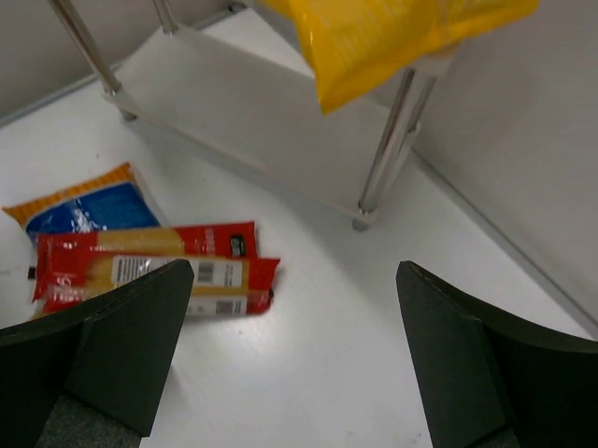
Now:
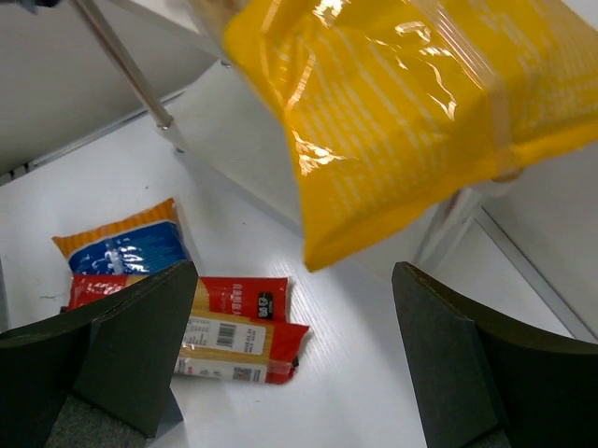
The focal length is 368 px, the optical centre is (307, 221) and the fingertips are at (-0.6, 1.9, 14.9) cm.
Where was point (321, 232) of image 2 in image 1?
[331, 77]
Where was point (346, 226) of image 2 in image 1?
[347, 74]
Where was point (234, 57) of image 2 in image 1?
out of view
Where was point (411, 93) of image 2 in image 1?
out of view
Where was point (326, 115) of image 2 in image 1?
out of view
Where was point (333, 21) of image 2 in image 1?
out of view
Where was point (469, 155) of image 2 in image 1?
[423, 27]
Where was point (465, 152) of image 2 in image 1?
[420, 24]
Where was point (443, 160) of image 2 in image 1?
[407, 27]
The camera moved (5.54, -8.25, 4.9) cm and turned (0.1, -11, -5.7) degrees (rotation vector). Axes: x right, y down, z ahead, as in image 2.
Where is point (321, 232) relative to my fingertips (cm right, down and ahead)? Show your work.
Match in image 1: (331, 77)
Lens distortion: small
Without the rotation = (331, 77) rotated by (-0.1, 11, 5.7) degrees = (419, 79)
Disparity in y = 79 - 232 = -153 px
Pixels from centre = 79 - 221 = -142 px
Depth = (focal length * move down - pixels from centre * move ahead) / disparity = (368 * (-8.25) - (-142) * 4.9) / (-153) = (-3036 - (-695.8)) / (-153) = -2340.2 / (-153) = 15.3 cm
Right of the camera = (x - centre x) * depth / focal length = (321 - 307) * 15.3 / 368 = 0.6 cm
Down from the camera = (y - centre y) * depth / focal length = (232 - 221) * 15.3 / 368 = 0.5 cm
Offset = (right, down, depth) - fingertips = (0.6, 0.5, 15.3) - (-0.6, 1.9, 14.9) = (1.2, -1.4, 0.4) cm
Is that point where the fingertips would close? maybe
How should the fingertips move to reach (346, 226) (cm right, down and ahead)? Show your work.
Match in image 1: (347, 74)
Lens distortion: small
Without the rotation = (347, 74) rotated by (-0.1, 11, 5.7) degrees = (436, 77)
Disparity in y = 77 - 226 = -149 px
Pixels from centre = 77 - 221 = -144 px
Depth = (focal length * move down - pixels from centre * move ahead) / disparity = (368 * (-8.25) - (-144) * 4.9) / (-149) = (-3036 - (-705.6)) / (-149) = -2330.4 / (-149) = 15.6 cm
Right of the camera = (x - centre x) * depth / focal length = (346 - 307) * 15.6 / 368 = 1.7 cm
Down from the camera = (y - centre y) * depth / focal length = (226 - 221) * 15.6 / 368 = 0.2 cm
Offset = (right, down, depth) - fingertips = (1.7, 0.2, 15.6) - (-0.6, 1.9, 14.9) = (2.3, -1.7, 0.7) cm
Is that point where the fingertips would close? no
